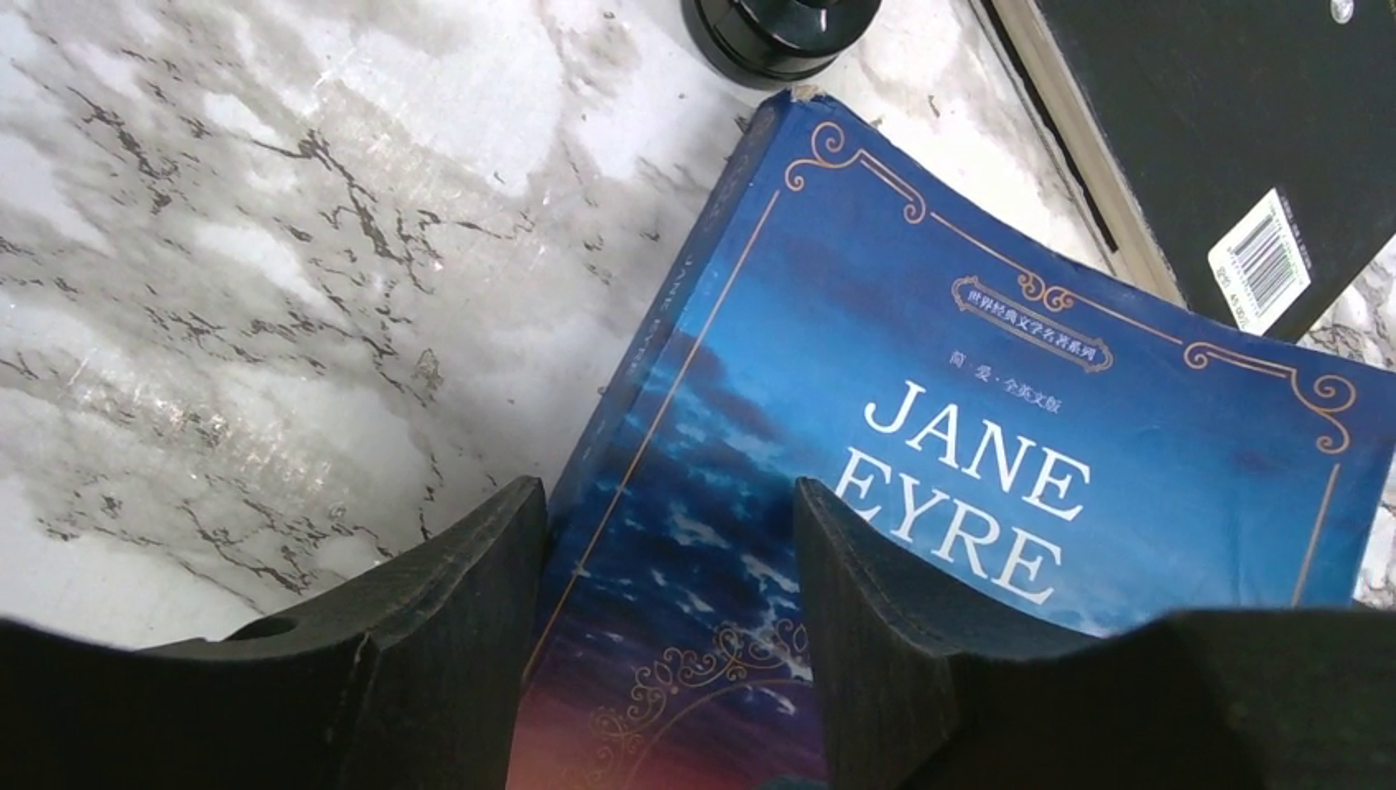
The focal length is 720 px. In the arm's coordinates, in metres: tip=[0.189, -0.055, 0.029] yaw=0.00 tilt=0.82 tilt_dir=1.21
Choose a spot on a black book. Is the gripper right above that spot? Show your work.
Black book: pixel (1214, 106)
Spot straight below the gripper: (670, 493)
Gap right in the image ≈ 0.158 m
Gap up in the image ≈ 0.094 m
Image right, in the arm's axes = (cos(yaw), sin(yaw)) = (cos(0.00), sin(0.00)) = (1.000, 0.000)
Image up, in the arm's axes = (-sin(yaw), cos(yaw)) = (0.000, 1.000)
Move = gap right * image right + gap up * image up = 0.158 * (1.000, 0.000) + 0.094 * (0.000, 1.000) = (0.158, 0.094) m
Target = tip + move = (0.189, -0.055) + (0.158, 0.094) = (0.347, 0.039) m
Distance to move = sqrt(0.158^2 + 0.094^2) = 0.184 m
Lined up (within 0.02 m)? 0.184 >= 0.02, so no
